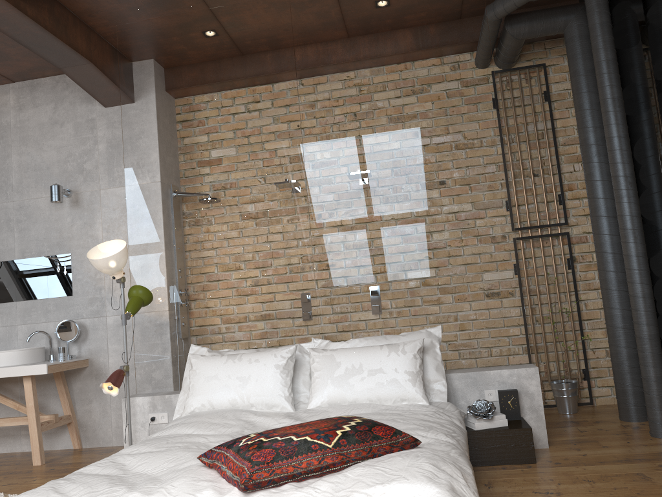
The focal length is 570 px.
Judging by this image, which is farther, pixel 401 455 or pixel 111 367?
pixel 111 367

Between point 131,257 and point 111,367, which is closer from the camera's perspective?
point 131,257

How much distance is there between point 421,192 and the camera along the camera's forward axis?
13.2 feet

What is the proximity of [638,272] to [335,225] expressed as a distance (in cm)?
200

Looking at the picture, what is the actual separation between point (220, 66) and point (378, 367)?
2.57 meters

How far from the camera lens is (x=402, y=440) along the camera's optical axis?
2.20 meters

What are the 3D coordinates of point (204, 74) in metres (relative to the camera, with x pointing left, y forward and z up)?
(0.97, 4.38, 1.33)

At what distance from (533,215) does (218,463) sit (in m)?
3.61

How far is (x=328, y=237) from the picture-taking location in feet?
13.5

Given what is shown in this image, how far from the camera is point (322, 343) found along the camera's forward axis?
3807 mm

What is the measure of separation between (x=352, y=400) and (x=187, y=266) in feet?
5.51

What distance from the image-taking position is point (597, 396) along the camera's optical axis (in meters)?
4.69

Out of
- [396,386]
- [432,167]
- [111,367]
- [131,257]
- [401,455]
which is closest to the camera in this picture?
[401,455]

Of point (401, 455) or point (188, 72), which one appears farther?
point (188, 72)

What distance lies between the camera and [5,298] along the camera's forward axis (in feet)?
17.0

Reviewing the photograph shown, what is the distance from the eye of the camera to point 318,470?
2.00m

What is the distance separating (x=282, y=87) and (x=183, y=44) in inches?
34.7

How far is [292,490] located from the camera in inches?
73.4

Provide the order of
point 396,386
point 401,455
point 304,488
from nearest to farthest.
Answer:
point 304,488, point 401,455, point 396,386

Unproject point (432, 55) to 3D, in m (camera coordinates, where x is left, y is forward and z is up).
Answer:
(-0.73, 4.11, 1.38)

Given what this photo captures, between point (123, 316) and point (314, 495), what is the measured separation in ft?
8.20

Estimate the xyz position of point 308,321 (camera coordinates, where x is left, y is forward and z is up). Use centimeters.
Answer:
(16, 407, -52)

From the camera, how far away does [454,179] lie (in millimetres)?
3997
